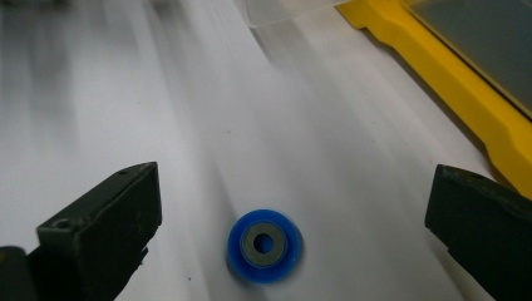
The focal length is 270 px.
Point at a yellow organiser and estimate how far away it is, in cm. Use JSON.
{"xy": [497, 122], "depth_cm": 12.3}
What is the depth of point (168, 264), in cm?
11.7
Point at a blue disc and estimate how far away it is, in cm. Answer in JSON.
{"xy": [261, 269], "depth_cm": 10.9}
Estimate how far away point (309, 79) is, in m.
0.167
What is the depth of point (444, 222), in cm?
8.1
